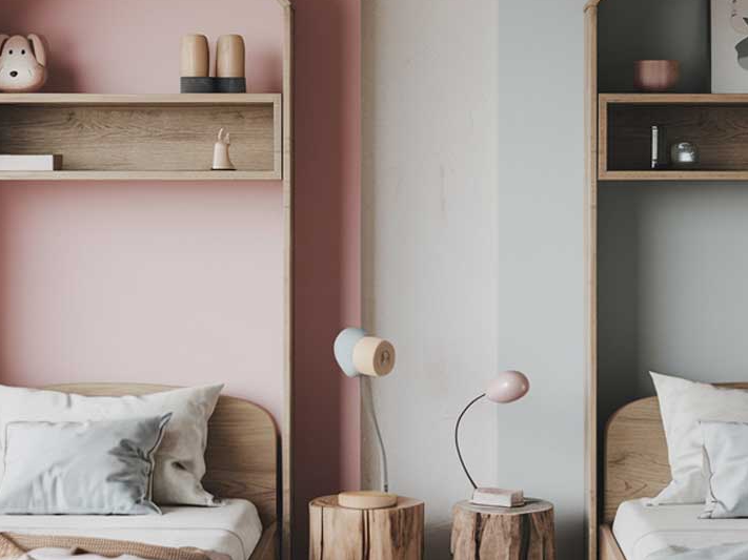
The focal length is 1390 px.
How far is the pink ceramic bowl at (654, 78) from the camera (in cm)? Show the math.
Edge pixels: (634, 75), (679, 75)
True span: about 12.8 cm
Span in the image = 679 - 634 = 45 px
Distance from the camera = focal length * true span / span in the image = 1390 * 12.8 / 45 = 395.4 cm
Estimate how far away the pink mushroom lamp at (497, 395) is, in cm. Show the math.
Edge pixels: (503, 372), (497, 507)
True span: about 37.8 cm
Span in the image = sqrt((503 - 497)^2 + (507 - 372)^2) = 135 px
Distance from the camera = focal length * true span / span in the image = 1390 * 37.8 / 135 = 389.2 cm
